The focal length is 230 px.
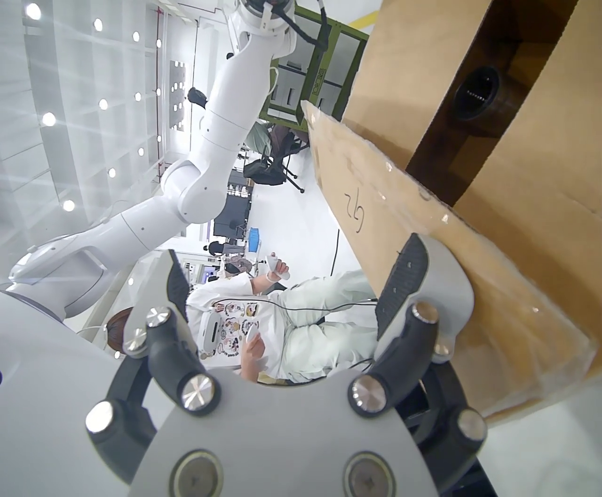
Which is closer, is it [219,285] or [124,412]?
[124,412]

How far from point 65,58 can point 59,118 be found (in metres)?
0.983

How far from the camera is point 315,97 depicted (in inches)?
58.11

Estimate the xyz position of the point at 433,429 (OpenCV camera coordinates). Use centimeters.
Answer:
(4.3, 5.6, 6.2)

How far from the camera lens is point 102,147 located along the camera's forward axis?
4.424 metres

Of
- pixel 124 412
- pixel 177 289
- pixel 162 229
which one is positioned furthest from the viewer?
pixel 162 229

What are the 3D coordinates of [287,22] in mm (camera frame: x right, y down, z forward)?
(-5, -283, 272)

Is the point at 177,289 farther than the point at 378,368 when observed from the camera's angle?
Yes

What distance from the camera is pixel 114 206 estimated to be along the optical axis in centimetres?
498.7

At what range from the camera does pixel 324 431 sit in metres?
0.050

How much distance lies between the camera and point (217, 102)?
1.104 ft

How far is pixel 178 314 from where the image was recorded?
0.081 meters

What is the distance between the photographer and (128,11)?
13.279 feet

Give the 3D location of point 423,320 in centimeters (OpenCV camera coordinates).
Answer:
(4.2, 2.5, 6.9)

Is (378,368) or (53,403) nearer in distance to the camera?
(378,368)

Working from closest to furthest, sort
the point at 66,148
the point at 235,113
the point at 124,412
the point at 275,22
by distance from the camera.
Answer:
1. the point at 124,412
2. the point at 275,22
3. the point at 235,113
4. the point at 66,148

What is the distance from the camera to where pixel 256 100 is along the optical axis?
0.339 meters

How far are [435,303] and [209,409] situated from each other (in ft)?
0.247

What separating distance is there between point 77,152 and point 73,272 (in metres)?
5.328

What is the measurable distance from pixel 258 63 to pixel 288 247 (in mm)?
2726

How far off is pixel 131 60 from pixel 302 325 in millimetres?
6621

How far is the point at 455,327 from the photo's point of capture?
7.5 centimetres

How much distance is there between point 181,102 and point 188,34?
156.0 cm
